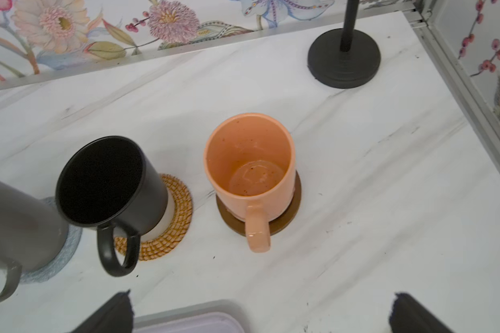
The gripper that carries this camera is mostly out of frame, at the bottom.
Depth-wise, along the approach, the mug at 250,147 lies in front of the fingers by 22.9 centimetres.
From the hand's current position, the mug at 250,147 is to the left.
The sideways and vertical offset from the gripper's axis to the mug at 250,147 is 1.5 centimetres left and 4.2 centimetres down.
